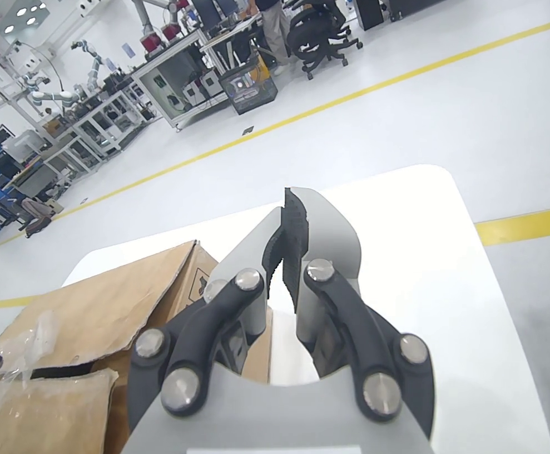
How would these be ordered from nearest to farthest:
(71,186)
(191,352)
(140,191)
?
(191,352) < (140,191) < (71,186)

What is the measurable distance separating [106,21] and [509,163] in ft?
23.181

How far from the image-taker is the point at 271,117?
2.478 metres

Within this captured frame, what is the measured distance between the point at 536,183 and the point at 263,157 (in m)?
1.622

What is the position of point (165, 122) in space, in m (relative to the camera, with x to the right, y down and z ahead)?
(-1.901, -1.775, 4.521)

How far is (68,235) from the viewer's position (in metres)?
3.006

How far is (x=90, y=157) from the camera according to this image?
475.3 cm

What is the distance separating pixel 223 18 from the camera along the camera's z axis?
9.085 feet

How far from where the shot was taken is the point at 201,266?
262 millimetres

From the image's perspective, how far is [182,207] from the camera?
2.149m

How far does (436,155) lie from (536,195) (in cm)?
45.4

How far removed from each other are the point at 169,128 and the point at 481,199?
4222 mm

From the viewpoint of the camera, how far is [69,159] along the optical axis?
465.7cm

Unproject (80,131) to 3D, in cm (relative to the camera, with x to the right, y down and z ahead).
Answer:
(-326.5, -159.6, 440.5)

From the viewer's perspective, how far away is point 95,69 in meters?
4.661

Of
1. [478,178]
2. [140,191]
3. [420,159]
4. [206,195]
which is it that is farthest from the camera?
[140,191]

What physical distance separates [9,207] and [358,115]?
563.7cm

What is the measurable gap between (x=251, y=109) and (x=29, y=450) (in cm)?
307.6

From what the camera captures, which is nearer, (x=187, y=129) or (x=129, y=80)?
(x=187, y=129)

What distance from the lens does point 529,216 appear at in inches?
33.31

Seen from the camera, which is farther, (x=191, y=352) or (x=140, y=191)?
(x=140, y=191)

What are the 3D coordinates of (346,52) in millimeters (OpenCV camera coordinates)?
(734, -1839, 2642)

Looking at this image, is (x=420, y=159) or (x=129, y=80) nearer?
(x=420, y=159)
